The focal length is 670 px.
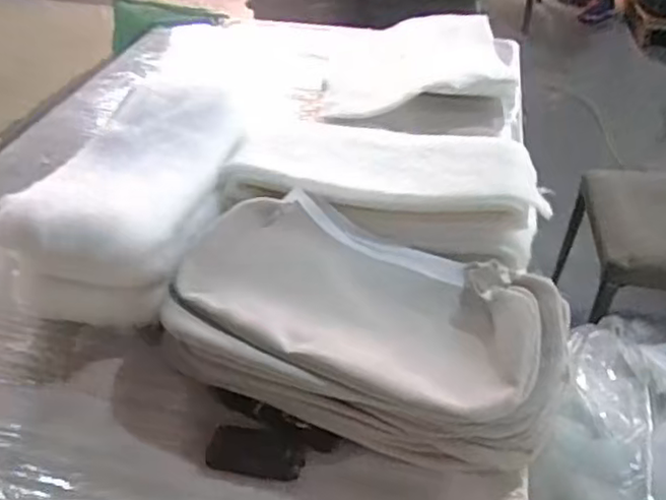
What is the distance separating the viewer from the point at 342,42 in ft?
5.54

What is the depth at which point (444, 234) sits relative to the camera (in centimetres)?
97.2

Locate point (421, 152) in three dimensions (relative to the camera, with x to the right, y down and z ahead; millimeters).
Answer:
(140, -153, 1053)

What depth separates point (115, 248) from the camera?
0.82m

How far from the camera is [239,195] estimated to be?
1023mm

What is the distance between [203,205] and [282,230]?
13.5cm

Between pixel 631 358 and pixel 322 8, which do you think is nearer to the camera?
pixel 631 358

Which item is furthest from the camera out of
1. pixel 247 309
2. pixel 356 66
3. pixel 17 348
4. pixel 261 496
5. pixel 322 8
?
pixel 322 8

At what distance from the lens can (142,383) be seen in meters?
0.86

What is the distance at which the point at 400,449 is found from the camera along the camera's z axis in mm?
734

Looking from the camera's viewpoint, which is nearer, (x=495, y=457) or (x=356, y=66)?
(x=495, y=457)

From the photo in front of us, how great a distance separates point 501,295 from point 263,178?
15.20 inches

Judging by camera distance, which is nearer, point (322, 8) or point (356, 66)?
point (356, 66)

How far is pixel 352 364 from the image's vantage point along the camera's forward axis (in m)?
0.73

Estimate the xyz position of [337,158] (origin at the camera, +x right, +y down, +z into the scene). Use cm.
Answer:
(0.7, -14.6, 105.6)

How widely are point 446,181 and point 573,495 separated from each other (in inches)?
27.17

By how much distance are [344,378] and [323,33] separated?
4.077 ft

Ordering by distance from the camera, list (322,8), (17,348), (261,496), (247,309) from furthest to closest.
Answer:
1. (322,8)
2. (17,348)
3. (247,309)
4. (261,496)

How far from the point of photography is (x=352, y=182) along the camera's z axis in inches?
39.49

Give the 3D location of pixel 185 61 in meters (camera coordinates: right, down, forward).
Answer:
(-0.360, -0.459, 1.623)

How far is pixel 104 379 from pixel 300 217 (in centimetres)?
33.8

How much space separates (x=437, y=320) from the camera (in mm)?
843

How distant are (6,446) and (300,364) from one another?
13.83 inches
